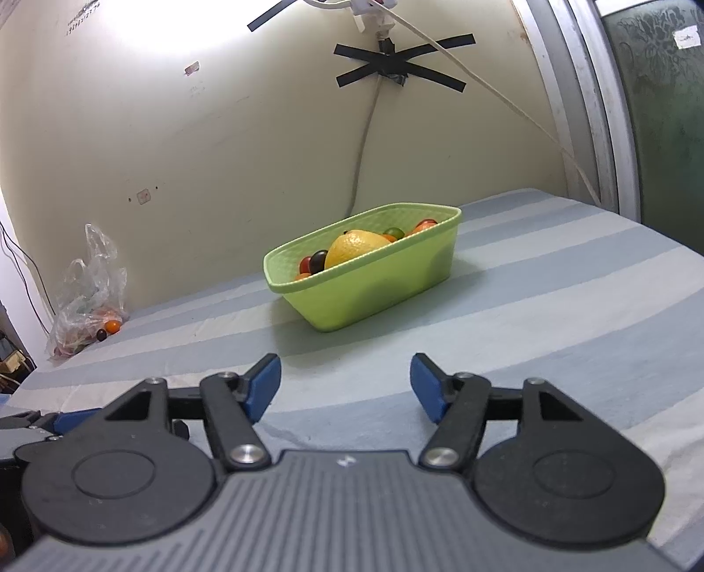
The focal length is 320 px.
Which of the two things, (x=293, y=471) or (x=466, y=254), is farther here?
(x=466, y=254)

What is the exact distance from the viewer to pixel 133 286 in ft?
2.081

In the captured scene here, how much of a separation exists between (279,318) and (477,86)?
0.457 m

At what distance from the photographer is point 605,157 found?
0.364 meters

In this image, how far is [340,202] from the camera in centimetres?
52.4

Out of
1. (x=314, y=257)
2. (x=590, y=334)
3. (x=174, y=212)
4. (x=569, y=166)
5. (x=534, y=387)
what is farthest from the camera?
(x=174, y=212)

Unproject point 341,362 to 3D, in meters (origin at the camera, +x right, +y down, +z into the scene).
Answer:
(-0.003, 0.047, 0.223)

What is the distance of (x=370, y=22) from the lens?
36.1 centimetres

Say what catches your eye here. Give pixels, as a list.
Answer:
- taped cable [365, 132]

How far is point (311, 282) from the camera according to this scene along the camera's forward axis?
0.231 metres

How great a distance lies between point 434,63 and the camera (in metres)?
0.413

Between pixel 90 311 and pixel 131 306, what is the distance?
118mm

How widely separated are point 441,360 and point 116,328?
664 mm

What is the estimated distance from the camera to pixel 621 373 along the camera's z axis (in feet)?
0.382

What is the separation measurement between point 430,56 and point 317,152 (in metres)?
0.245

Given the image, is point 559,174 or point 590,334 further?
point 559,174

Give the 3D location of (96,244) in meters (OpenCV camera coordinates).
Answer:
(-0.565, -0.110, 0.586)

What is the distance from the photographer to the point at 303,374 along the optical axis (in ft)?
0.740
